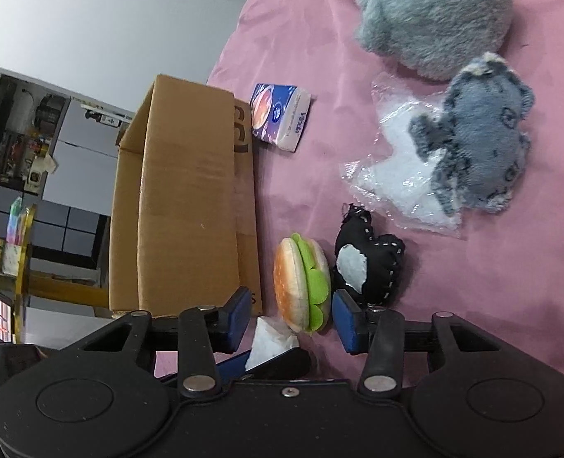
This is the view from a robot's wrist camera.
Q1. What's the distance to the black heart plush at (364, 264) from the camera position in m? Roughly is fine.
A1. roughly 0.15 m

Q2. i need the depth for the burger plush at (299, 283)
(in m) Roughly is fine.
A2. roughly 0.17 m

Q3. Depth check: is the spot at (280, 17) in front of the blue-grey plush at (483, 151) from the camera's point of view?
A3. nope

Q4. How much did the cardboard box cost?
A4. I can't tell the cardboard box's price from the photo.

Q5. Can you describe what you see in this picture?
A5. My black gripper is over a pink cloth, with a burger-like item between its fingers, a black plush with white stitching beside it, fluffy grey plush items, a clear plastic wrapper, a small blue and white box and an open cardboard box nearby.

Q6. checking depth order, the spot at (284, 139) or the fluffy grey plush at (434, 10) nearer the camera?
A6. the fluffy grey plush at (434, 10)

